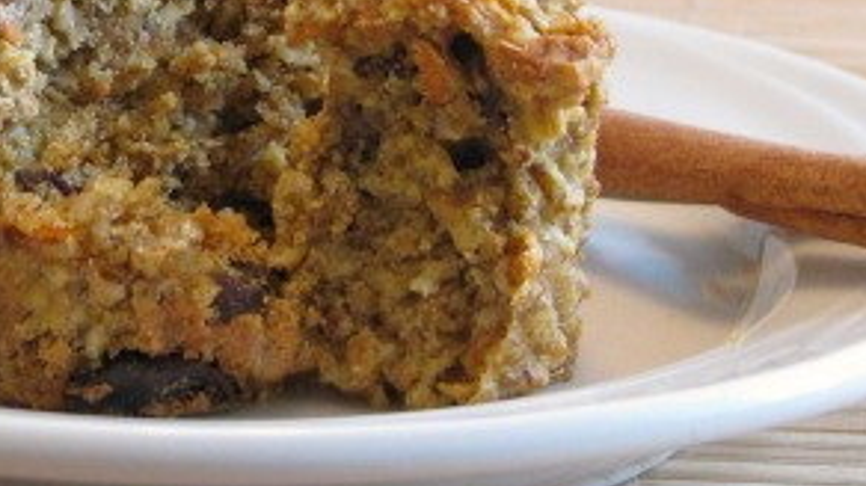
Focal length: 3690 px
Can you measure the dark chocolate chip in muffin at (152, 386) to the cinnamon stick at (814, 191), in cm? The direct distance between the dark chocolate chip in muffin at (152, 386) and the cinnamon stick at (814, 191) works out to 6.4 centimetres.
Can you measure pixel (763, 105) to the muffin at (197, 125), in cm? The direct distance between pixel (763, 105) and the muffin at (197, 125) works out to 6.2 centimetres.
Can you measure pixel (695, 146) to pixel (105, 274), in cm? The direct distance between pixel (695, 146) and pixel (105, 274) works out to 6.4 centimetres.
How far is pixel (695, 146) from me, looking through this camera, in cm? Pixel (695, 146) lies at roughly 34.8 centimetres from the camera.
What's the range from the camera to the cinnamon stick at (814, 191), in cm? In camera coordinates, the cinnamon stick at (814, 191) has a depth of 33.3 centimetres.
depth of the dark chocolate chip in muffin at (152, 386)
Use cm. The dark chocolate chip in muffin at (152, 386) lies at roughly 31.4 centimetres from the camera.
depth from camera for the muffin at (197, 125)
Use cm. Judging by eye, the muffin at (197, 125) is 33.5 centimetres from the camera.
